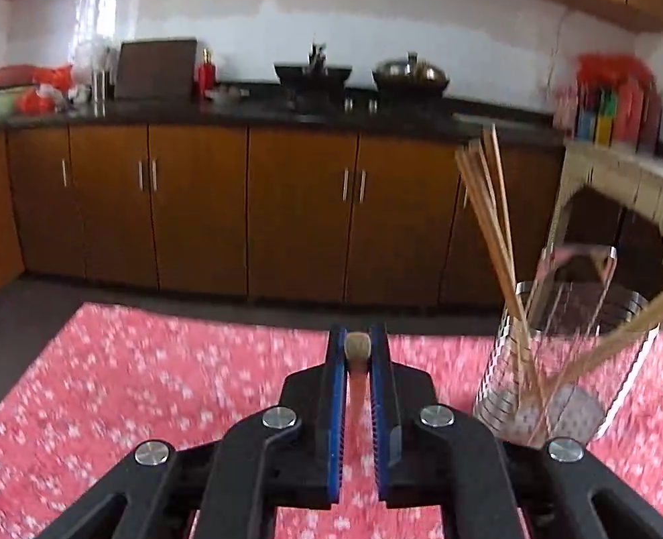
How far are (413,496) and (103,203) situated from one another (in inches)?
65.98

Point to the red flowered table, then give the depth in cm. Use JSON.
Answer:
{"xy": [160, 401], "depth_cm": 35.0}

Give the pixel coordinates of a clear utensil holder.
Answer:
(566, 367)

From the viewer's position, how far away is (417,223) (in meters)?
1.48

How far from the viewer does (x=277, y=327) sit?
1.52 meters

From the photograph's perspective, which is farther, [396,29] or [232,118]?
[396,29]

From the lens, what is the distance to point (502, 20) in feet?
5.29

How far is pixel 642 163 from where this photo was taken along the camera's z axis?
0.98 meters

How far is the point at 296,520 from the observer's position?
25.8cm

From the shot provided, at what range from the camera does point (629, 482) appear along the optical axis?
26.4 cm

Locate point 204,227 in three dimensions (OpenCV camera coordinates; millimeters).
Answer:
(-473, -150, 1490)

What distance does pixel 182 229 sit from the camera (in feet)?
4.90

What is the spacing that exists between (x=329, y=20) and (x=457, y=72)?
2.149ft

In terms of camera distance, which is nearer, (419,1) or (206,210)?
(206,210)

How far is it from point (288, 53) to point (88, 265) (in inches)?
51.40

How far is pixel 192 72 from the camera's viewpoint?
1683 mm

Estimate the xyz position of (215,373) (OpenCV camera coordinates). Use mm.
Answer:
(-116, 105, 396)

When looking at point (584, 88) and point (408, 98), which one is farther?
point (584, 88)

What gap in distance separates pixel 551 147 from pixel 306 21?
47.51 inches
